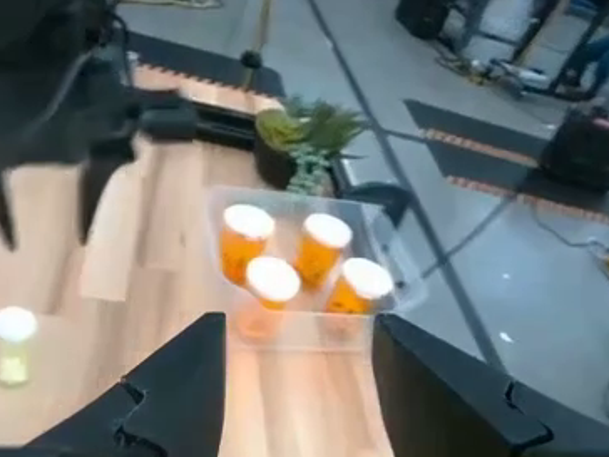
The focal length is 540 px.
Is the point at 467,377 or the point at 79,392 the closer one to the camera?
the point at 467,377

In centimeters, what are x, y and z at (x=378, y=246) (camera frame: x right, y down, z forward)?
(7.3, 1.9, 55.7)

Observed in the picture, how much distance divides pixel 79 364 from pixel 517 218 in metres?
2.843

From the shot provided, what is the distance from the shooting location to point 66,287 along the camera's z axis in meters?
0.456

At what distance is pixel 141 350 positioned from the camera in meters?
0.436

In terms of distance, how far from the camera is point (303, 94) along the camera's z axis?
3252 millimetres

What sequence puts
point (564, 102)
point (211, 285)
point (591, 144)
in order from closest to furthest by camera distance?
point (211, 285)
point (591, 144)
point (564, 102)

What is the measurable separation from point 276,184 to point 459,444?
0.619 meters

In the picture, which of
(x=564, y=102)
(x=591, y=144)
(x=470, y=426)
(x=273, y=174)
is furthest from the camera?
(x=564, y=102)

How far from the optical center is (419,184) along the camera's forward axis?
2.859 m

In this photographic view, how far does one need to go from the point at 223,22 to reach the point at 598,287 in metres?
2.631

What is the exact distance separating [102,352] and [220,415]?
0.368m

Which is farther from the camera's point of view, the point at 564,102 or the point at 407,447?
the point at 564,102

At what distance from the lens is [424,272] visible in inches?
89.28

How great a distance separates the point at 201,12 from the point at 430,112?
164.6 cm

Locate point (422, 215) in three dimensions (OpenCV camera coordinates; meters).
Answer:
(0.548, -0.061, 2.622)

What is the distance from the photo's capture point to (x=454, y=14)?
5075 mm

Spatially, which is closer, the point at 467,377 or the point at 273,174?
the point at 467,377

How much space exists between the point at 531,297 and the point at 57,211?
2264mm

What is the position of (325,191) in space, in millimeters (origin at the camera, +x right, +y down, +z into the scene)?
(25, -48, 714)

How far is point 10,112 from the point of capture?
0.809ft

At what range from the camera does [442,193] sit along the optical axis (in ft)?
9.396

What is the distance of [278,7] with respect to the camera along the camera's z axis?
440.6 centimetres
